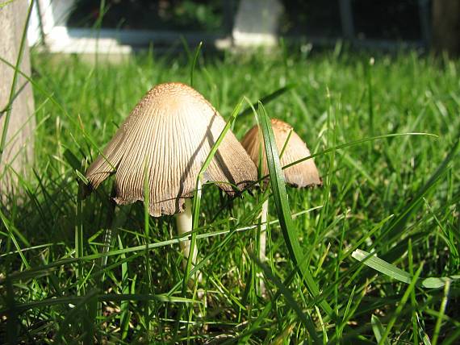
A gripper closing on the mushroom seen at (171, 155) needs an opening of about 0.050 meters.
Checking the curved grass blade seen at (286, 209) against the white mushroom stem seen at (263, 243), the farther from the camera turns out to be the white mushroom stem.
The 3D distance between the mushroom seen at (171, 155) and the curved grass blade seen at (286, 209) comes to 0.035 meters.
